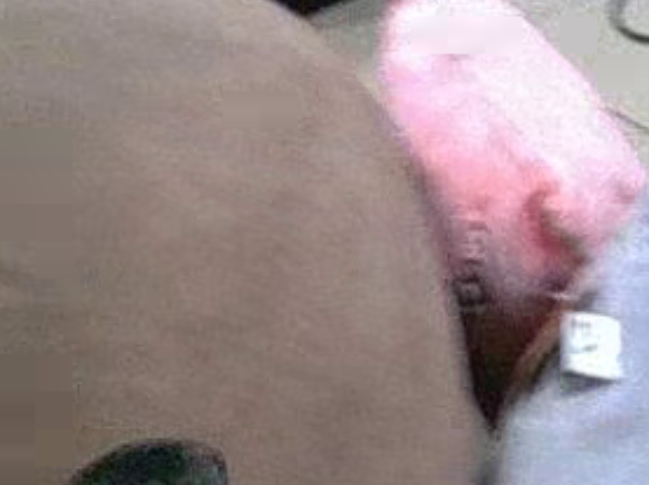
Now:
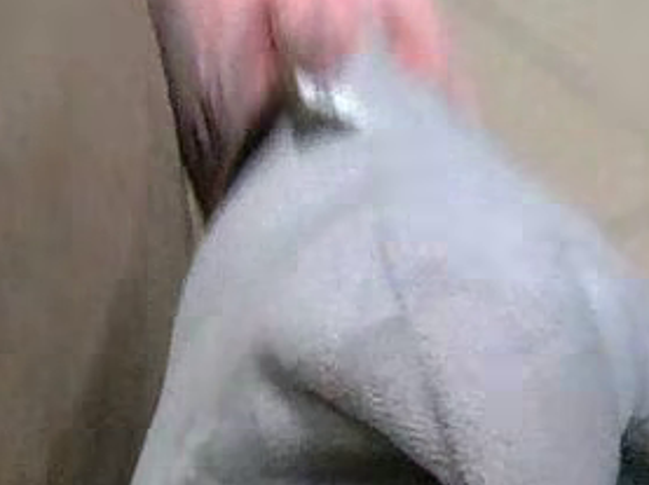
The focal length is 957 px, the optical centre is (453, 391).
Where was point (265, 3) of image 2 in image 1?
[533, 206]
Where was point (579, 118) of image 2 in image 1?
out of view
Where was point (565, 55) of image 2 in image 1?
out of view
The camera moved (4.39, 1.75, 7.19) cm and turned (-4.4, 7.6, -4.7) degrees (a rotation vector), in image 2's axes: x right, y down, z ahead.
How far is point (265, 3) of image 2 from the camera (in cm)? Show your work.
Same point in image 1: (533, 206)
Lens distortion: small
With the camera's turn undone = (533, 206) rotated by (4.4, -7.6, 4.7) degrees = (424, 131)
Parallax in x = 424 − 265 = 159 px
Pixels from centre = 424 − 453 = -29 px
Depth = (focal length × move right − pixels from centre × move ahead) ÷ parallax = (957 × 4.39 − (-29) × 7.19) ÷ 159 = (4201.23 − (-208.51)) ÷ 159 = 4409.74 ÷ 159 = 27.7 cm
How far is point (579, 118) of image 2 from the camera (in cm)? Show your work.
Same point in image 1: out of view, so can't triangulate
Depth by eye ≈ 82.6 cm
